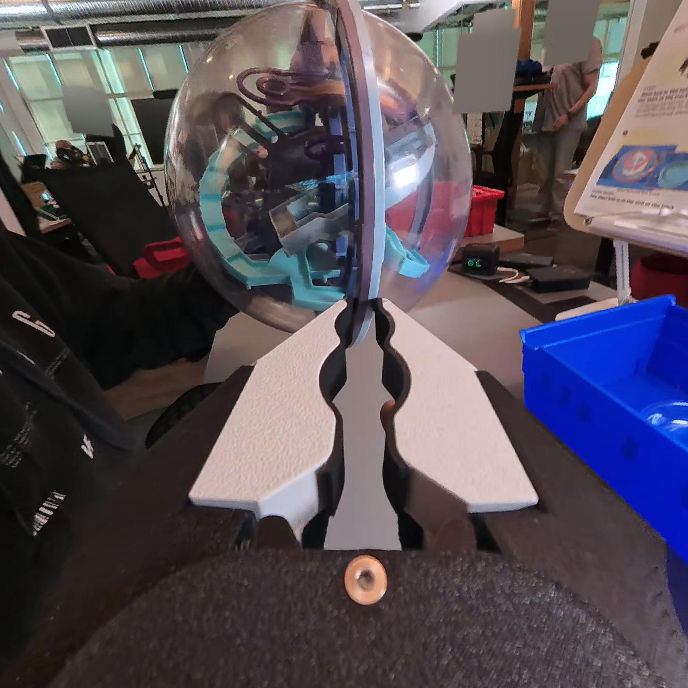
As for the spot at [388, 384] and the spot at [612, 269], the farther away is the spot at [612, 269].
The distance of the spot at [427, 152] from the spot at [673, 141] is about 49.0 cm.
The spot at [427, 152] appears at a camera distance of 14.4 cm.
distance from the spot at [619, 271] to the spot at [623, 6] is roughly 623.4 cm
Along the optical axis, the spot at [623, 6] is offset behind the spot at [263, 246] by 387.9 cm.
